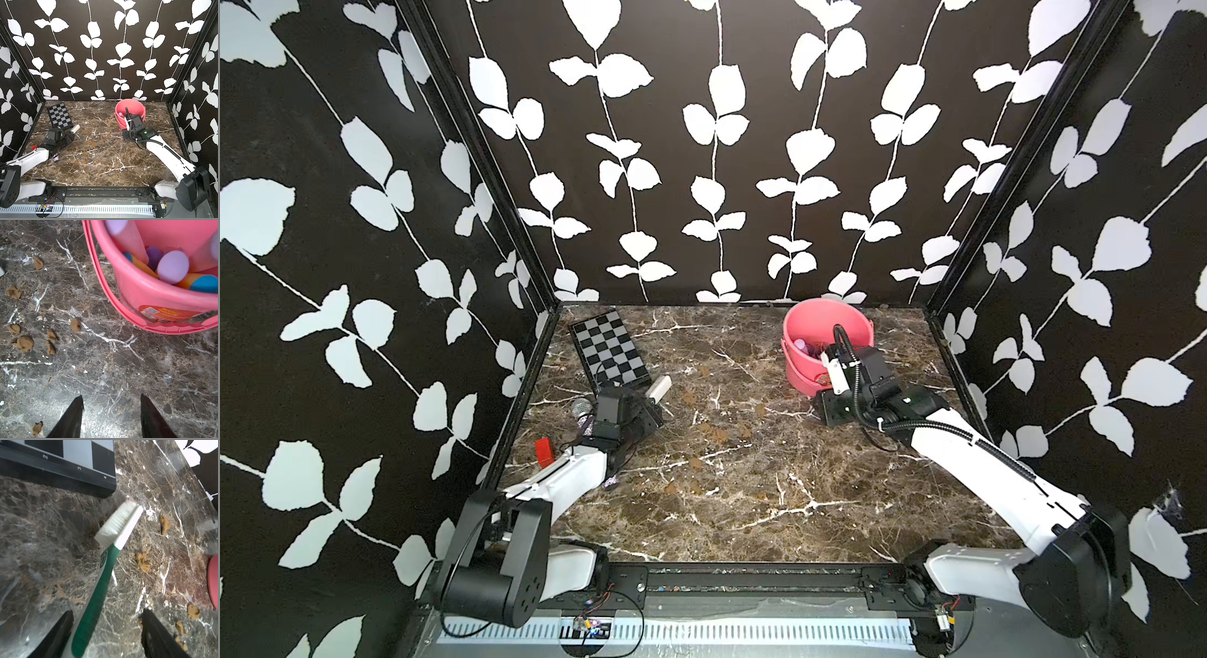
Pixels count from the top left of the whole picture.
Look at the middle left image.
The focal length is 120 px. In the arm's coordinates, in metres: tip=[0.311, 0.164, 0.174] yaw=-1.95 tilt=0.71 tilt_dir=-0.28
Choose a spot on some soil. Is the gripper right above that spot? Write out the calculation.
Soil: pixel (23, 342)
Where the gripper would land: (116, 378)
Offset right in the picture ~ -0.202 m
Offset up in the picture ~ 0.067 m
Picture right, in the arm's axes = (cos(yaw), sin(yaw)) = (cos(-1.95), sin(-1.95)) = (-0.370, -0.929)
Picture up, in the arm's axes = (-sin(yaw), cos(yaw)) = (0.929, -0.370)
Move = offset right * picture right + offset up * picture up = -0.202 * (-0.370, -0.929) + 0.067 * (0.929, -0.370) = (0.137, 0.163) m
New position = tip + move = (0.311, 0.164) + (0.137, 0.163) = (0.448, 0.327) m
Distance to move = sqrt(0.137**2 + 0.163**2) = 0.213 m
Lined up (within 0.02 m)? 0.213 >= 0.02, so no
